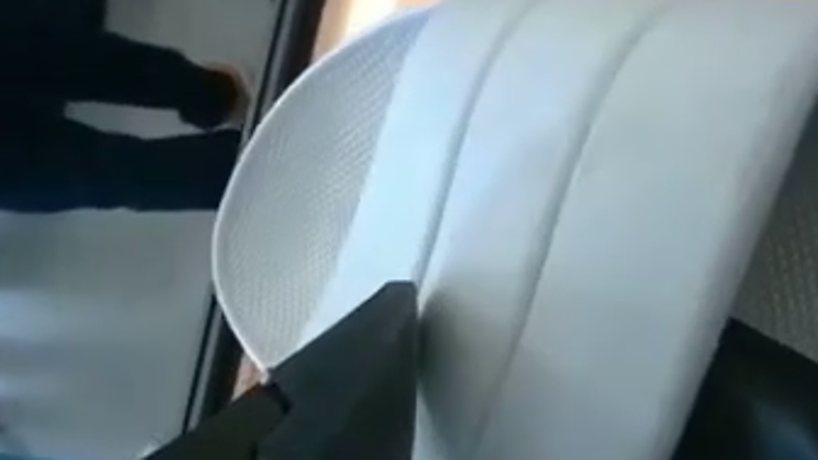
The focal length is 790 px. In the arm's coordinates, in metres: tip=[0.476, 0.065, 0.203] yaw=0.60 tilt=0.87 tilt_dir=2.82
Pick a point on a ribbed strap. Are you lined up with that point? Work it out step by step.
Ribbed strap: pixel (505, 198)
Spot straight below the gripper: (535, 318)
Error right in the picture ≈ 0.006 m (as if seen from straight overhead; perspective puts the point's pixel left of the landing spot)
Error up in the picture ≈ 0.012 m
Picture right, in the arm's axes = (cos(yaw), sin(yaw)) = (cos(0.60), sin(0.60)) = (0.825, 0.565)
Picture up, in the arm's axes = (-sin(yaw), cos(yaw)) = (-0.565, 0.825)
Move = error right × picture right + error up × picture up = 0.006 × (0.825, 0.565) + 0.012 × (-0.565, 0.825) = (-0.002, 0.013) m
Goal = tip + move = (0.476, 0.065) + (-0.002, 0.013) = (0.474, 0.078) m
Distance to move = √((-0.002)² + 0.013²) = 0.013 m
Lined up (within 0.02 m)? 0.013 < 0.02, so yes
